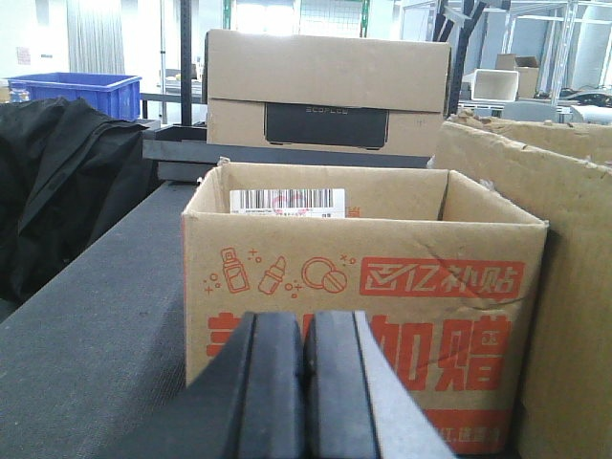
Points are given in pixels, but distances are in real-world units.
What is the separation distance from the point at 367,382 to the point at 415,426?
12 mm

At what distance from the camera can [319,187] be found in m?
0.407

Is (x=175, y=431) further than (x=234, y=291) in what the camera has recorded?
No

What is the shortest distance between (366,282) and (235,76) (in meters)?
0.719

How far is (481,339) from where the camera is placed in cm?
28.0

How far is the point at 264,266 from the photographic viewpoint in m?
0.260

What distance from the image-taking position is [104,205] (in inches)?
38.18

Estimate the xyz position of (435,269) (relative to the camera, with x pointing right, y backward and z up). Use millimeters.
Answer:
(78, -265, -34)

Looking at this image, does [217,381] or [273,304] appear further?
[273,304]

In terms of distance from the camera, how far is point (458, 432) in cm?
29.7

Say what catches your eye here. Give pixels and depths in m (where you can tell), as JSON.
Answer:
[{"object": "blue bin", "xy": [72, 88]}, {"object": "black cloth", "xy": [58, 191], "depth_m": 0.947}, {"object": "black label", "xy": [326, 126], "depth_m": 0.941}]

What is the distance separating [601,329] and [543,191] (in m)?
0.086

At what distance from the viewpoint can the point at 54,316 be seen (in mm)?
440

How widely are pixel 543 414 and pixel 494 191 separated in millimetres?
145

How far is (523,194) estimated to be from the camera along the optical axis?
0.305 metres

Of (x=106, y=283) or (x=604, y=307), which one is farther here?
(x=106, y=283)

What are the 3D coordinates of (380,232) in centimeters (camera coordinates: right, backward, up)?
(4.6, -25.7, -1.3)

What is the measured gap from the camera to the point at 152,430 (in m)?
0.066
